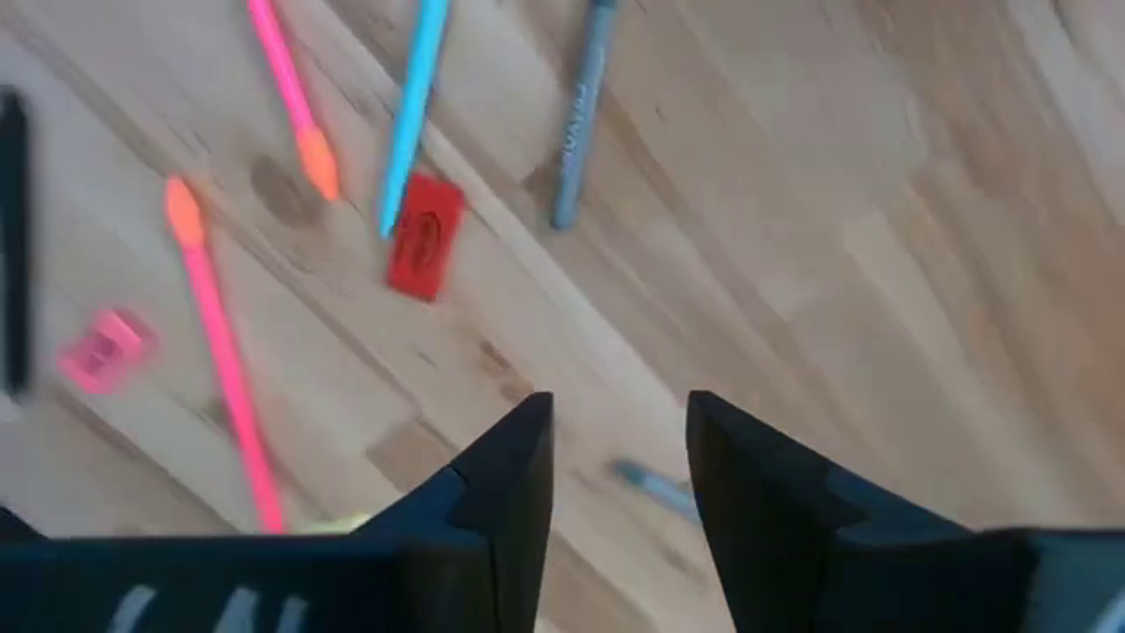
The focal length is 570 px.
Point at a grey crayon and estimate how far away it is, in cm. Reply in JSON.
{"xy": [586, 123], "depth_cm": 20.0}
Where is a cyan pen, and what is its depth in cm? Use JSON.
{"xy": [417, 106], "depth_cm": 20.1}
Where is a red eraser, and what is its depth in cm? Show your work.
Location: (424, 232)
Opposite edges: (397, 229), (451, 244)
Size in pixels = √((451 − 397)² + (244 − 229)²) = 56 px
Actual size ≈ 2.2 cm
Distance = focal length × actual size ÷ size in pixels = 570 × 2.2 ÷ 56 = 22.4 cm
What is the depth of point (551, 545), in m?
0.27
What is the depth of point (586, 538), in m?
0.27
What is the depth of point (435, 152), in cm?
21.0
